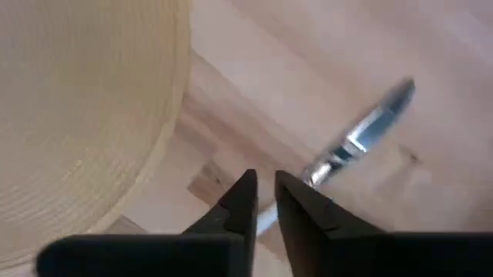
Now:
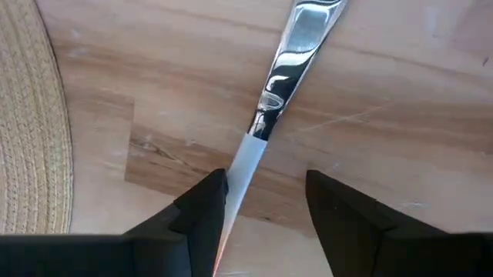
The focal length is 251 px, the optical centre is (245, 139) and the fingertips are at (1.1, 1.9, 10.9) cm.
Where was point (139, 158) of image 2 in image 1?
[203, 180]
